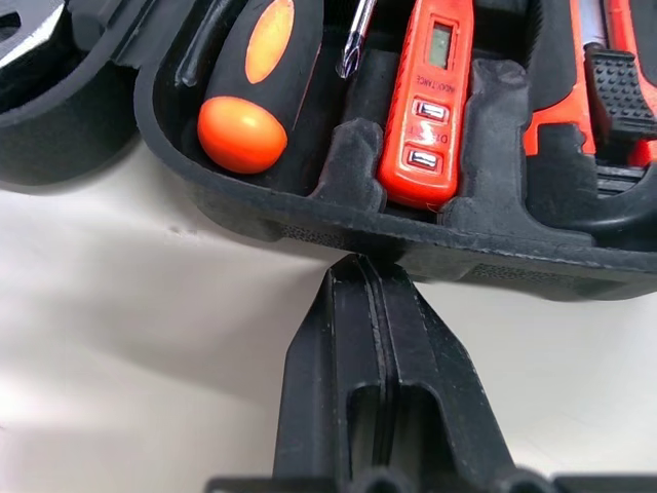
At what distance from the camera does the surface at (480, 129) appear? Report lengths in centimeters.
Estimated at 9.8 centimeters.
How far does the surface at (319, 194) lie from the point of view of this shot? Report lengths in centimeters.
It's 8.7 centimeters away.
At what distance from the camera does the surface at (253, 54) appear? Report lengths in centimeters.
9.5 centimeters, roughly.
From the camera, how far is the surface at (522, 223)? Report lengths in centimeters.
Its depth is about 8.6 centimeters.
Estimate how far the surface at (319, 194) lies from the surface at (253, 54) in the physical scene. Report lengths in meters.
Around 0.038 meters.
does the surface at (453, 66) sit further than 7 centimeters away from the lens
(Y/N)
Y.
